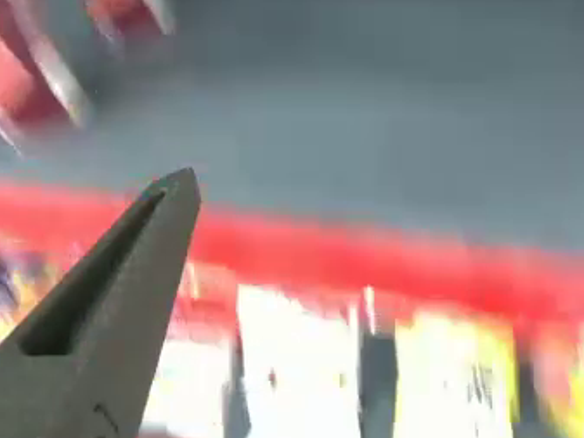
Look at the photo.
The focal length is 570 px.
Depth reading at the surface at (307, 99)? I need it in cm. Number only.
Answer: 41
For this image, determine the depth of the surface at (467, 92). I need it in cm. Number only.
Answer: 40
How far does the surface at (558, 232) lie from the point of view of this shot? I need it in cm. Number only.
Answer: 30
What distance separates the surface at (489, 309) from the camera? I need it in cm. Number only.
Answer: 32
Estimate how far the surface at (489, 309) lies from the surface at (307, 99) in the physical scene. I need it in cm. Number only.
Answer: 19
